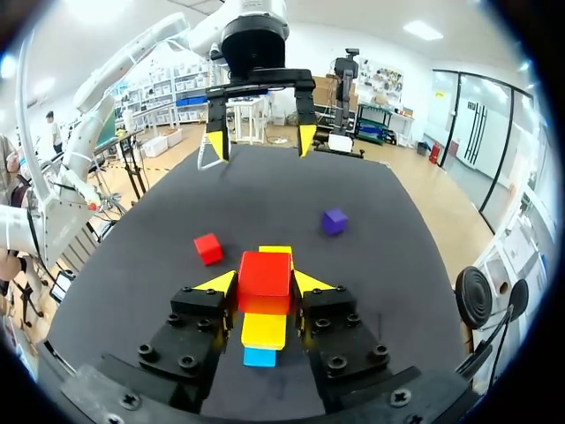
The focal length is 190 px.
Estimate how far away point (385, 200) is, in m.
0.39
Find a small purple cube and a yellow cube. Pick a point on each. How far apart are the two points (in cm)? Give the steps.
Small purple cube: at (334, 220), depth ≈ 29.4 cm
Yellow cube: at (263, 331), depth ≈ 11.0 cm
Offset across the image ≈ 12.7 cm
Depth offset = 29.4 - 11.0 = 18.4 cm
Distance = sqrt(offset across the image^2 + depth offset^2) = sqrt(12.7^2 + 18.4^2) = 22.4 cm
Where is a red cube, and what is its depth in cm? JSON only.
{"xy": [208, 247], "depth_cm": 24.3}
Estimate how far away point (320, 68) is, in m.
3.13
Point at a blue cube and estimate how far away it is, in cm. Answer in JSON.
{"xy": [263, 358], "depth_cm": 13.4}
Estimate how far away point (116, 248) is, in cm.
25.2
